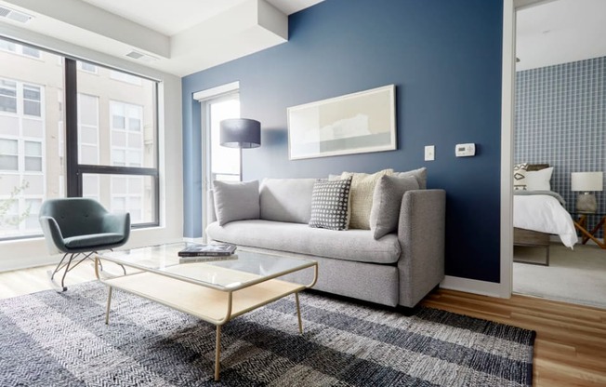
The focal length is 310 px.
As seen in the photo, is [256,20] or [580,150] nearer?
[256,20]

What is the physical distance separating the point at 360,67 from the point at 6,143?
11.8ft

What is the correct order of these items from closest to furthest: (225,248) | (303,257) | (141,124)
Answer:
(225,248), (303,257), (141,124)

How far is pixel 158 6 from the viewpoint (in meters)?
3.26

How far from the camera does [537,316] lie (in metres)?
1.92

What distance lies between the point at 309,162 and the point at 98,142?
8.62ft

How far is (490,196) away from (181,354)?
225cm

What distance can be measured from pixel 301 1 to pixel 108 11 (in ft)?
6.81

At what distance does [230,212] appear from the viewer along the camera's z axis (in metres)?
2.92

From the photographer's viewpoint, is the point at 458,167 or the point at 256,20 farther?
the point at 256,20

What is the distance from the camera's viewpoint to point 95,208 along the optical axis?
3.10 metres

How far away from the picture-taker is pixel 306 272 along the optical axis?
2295 mm

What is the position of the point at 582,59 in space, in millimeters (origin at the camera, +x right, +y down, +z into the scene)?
(4006, -1927, 4496)

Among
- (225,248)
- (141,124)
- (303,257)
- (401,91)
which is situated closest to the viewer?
(225,248)

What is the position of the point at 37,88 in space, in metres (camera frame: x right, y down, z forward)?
(-2.86, -1.13, 3.38)

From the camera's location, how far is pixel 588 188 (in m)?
4.15

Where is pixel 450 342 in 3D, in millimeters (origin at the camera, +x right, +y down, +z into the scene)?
(739, 748, 1572)

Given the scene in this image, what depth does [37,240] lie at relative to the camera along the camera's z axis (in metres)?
3.27

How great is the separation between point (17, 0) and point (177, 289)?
10.00 ft

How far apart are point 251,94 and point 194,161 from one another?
1.39m

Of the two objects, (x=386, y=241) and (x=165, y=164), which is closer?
(x=386, y=241)

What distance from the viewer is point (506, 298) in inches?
88.5

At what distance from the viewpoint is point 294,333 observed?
66.1 inches
